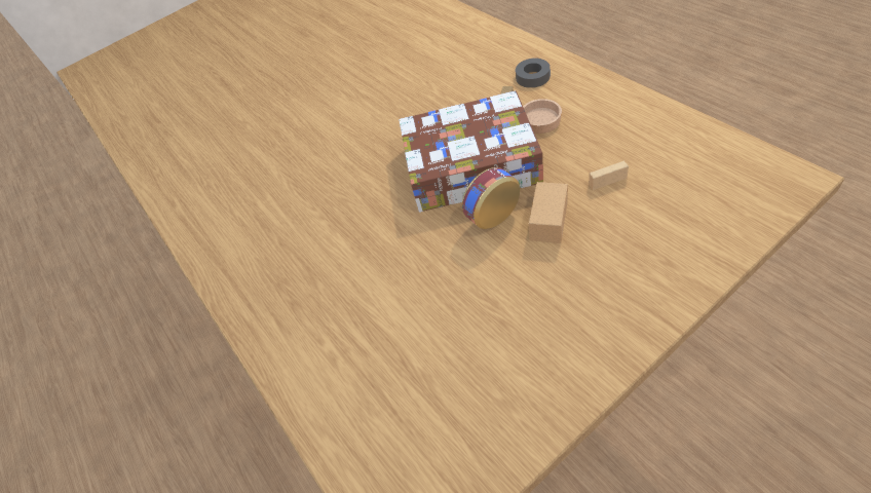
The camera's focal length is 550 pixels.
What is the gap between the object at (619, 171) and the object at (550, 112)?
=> 13.3 cm
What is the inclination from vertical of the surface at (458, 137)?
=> 90°
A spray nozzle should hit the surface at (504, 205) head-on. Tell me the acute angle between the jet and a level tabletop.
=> 0°
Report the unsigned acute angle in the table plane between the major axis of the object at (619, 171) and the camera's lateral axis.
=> 17°
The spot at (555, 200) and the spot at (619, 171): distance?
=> 11.7 cm
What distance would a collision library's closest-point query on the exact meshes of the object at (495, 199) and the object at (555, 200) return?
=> 2.1 cm
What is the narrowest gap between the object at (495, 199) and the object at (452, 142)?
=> 1.2 cm
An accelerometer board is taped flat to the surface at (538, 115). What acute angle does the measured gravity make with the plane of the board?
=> 90°
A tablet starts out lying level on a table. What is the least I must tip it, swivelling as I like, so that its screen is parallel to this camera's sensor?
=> 39°
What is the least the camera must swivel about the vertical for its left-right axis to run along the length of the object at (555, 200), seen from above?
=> 75°
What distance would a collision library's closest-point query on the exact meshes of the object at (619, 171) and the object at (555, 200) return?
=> 4.2 cm
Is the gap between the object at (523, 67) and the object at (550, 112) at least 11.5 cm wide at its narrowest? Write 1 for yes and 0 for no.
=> 0
